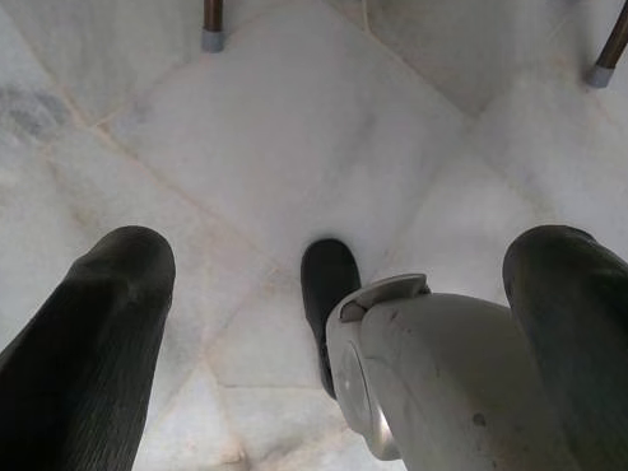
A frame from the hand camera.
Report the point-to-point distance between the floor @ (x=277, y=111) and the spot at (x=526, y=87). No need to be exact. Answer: about 29 cm
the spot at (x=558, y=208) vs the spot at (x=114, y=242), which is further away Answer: the spot at (x=558, y=208)
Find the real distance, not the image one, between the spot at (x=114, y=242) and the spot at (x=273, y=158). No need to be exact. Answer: about 51 cm
